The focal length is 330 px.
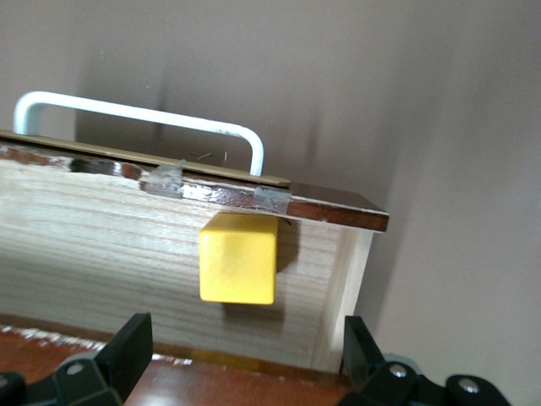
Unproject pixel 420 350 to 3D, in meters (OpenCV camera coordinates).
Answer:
(0.186, 0.184, 0.407)

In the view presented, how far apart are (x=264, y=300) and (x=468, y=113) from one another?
0.291m

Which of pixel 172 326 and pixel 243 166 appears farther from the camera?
pixel 243 166

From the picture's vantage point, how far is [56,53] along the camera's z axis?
0.350 metres

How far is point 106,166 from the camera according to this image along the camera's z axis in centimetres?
19.6

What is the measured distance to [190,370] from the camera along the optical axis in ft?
0.712

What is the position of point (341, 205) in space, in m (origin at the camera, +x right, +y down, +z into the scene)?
(0.038, 0.001, 0.180)

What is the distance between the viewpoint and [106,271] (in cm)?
27.0

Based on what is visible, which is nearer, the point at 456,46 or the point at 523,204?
the point at 456,46

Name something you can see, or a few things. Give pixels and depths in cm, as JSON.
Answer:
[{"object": "pale drawer floor", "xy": [93, 245], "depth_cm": 26.5}, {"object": "yellow block", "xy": [238, 257], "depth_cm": 21.1}]

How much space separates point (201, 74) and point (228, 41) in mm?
44

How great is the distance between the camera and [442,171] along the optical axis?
355 millimetres

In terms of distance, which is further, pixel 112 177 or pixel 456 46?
pixel 456 46

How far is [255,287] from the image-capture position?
0.214 metres

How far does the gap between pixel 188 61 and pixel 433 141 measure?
0.273 metres

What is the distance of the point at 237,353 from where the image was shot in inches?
11.02

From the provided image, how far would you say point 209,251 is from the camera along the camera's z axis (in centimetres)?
21.1

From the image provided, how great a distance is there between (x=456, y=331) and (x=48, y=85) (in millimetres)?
555
